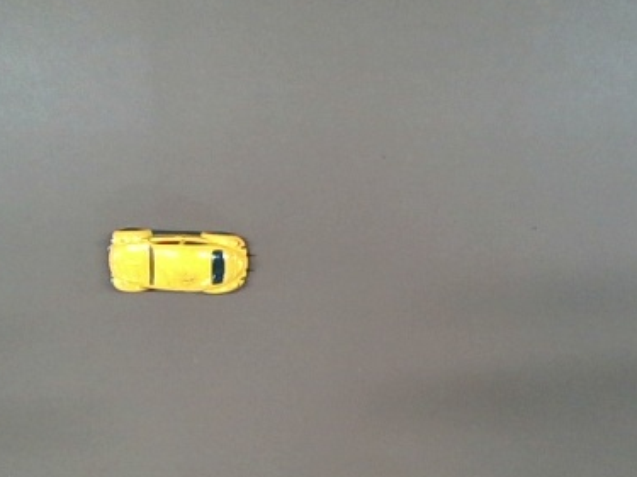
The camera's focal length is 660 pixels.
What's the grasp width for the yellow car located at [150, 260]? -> About 4.6 cm.
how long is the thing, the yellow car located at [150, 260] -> It measures roughly 10.3 cm.
